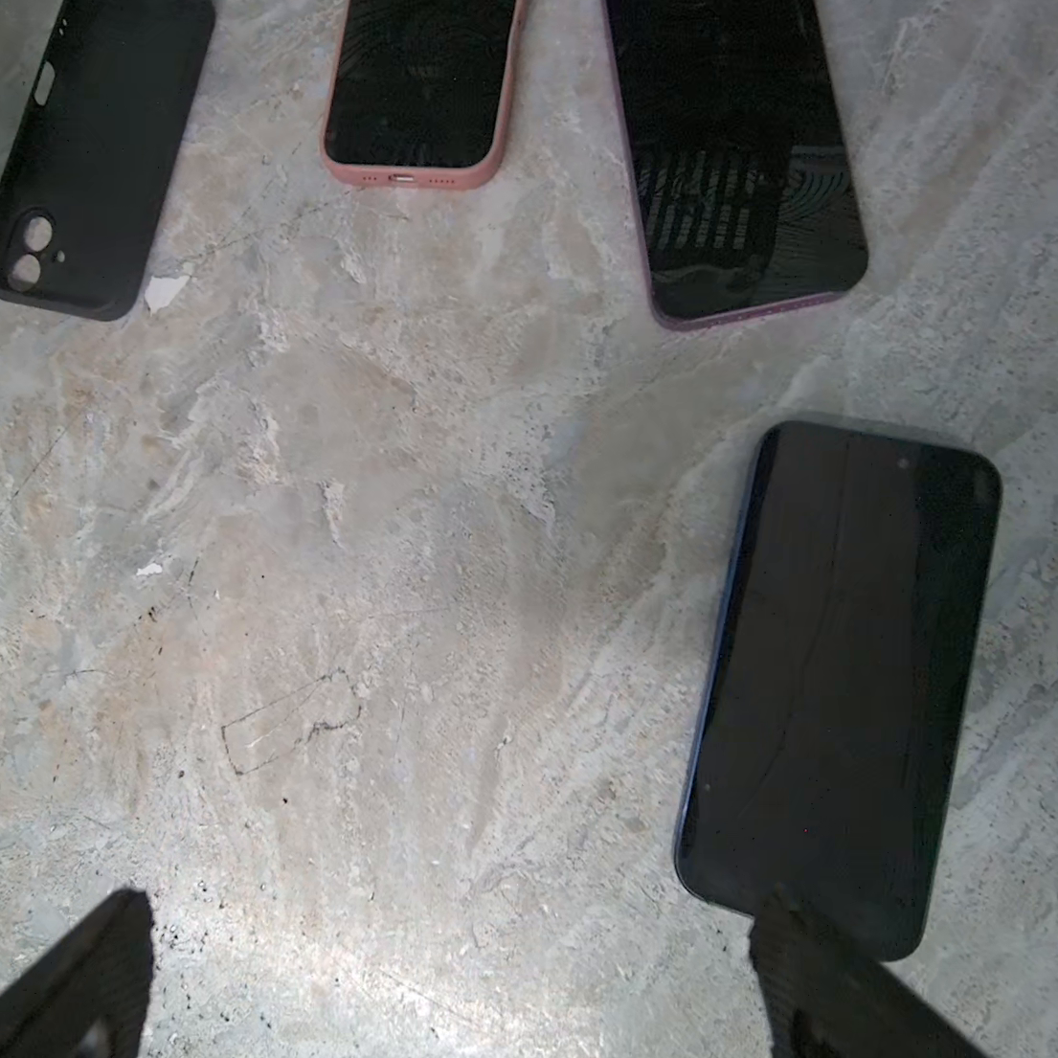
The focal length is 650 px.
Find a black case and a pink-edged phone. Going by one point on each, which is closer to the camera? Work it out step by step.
Black case: at (86, 176), depth ≈ 28.9 cm
Pink-edged phone: at (417, 113), depth ≈ 25.5 cm
Depths: 25.5 < 28.9
Closer to the camera: pink-edged phone
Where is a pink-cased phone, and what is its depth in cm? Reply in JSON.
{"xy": [367, 176], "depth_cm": 25.9}
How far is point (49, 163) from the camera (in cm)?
29.4
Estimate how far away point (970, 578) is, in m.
0.196
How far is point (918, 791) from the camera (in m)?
0.193
